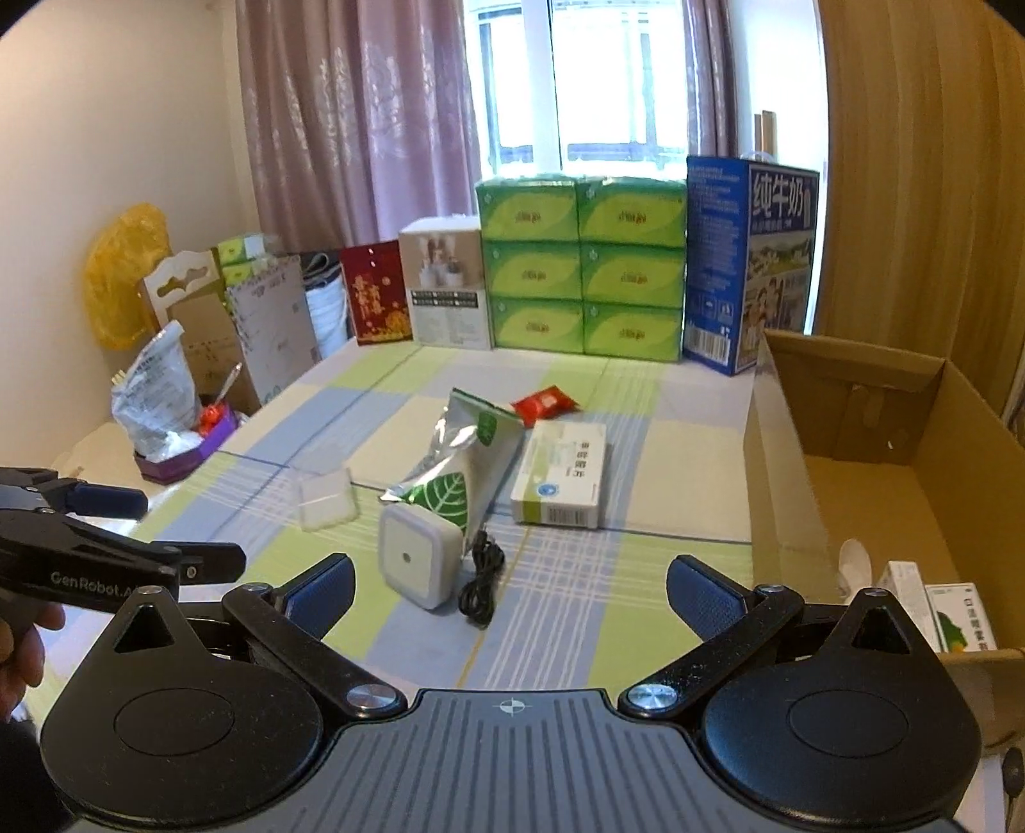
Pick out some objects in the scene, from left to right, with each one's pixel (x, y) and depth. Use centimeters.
- purple basket: [174, 470], 94.7 cm
- cardboard box: [269, 329], 124.6 cm
- cardboard box: [373, 275], 67.9 cm
- cardboard box: [442, 266], 64.4 cm
- silver green foil bag: [475, 441], 42.4 cm
- black coiled cable: [476, 600], 32.0 cm
- cardboard box: [532, 270], 61.0 cm
- green tissue pack: [544, 207], 55.0 cm
- red snack packet: [550, 402], 52.5 cm
- cardboard box: [551, 325], 65.1 cm
- cardboard box: [558, 482], 40.2 cm
- cardboard box: [612, 273], 57.6 cm
- green tissue pack: [637, 211], 51.5 cm
- cardboard box: [652, 334], 60.6 cm
- blue milk carton box: [751, 225], 47.3 cm

